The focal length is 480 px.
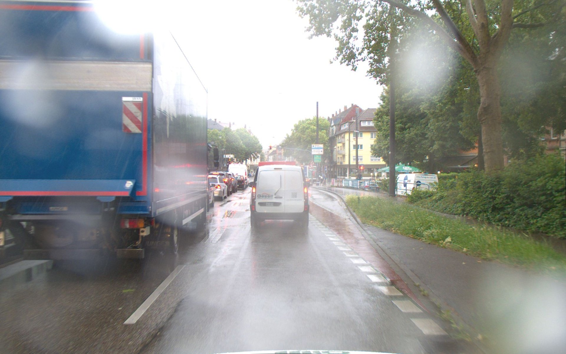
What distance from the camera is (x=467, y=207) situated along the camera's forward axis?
16113 mm

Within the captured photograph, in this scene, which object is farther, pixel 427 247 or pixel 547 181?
pixel 547 181

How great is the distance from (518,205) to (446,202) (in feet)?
21.0

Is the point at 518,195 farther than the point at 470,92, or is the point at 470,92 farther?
the point at 470,92

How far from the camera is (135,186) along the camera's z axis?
259 inches

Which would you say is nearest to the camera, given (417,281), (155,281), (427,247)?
(155,281)

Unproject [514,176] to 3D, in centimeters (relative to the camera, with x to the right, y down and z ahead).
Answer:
(635, 7, 1335)

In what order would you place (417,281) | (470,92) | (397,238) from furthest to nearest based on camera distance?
(470,92) → (397,238) → (417,281)

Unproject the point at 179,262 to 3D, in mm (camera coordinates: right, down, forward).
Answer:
(-1475, 1147, 6476)

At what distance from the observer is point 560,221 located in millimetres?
11215

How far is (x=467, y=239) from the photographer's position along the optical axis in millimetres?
9653

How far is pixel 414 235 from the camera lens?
38.3 ft

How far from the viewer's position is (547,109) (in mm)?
27675

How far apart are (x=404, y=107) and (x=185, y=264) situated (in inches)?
1766

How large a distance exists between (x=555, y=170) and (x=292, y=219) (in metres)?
6.78

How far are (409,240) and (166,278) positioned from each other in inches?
251

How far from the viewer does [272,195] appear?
44.2 feet

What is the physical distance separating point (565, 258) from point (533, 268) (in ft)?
1.67

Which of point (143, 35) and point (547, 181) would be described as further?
point (547, 181)

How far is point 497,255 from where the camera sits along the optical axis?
8387 mm

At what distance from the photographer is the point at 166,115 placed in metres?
6.63

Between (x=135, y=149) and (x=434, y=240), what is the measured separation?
7.00 m

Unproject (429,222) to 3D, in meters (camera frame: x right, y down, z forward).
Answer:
(3.63, 1.17, 12.17)
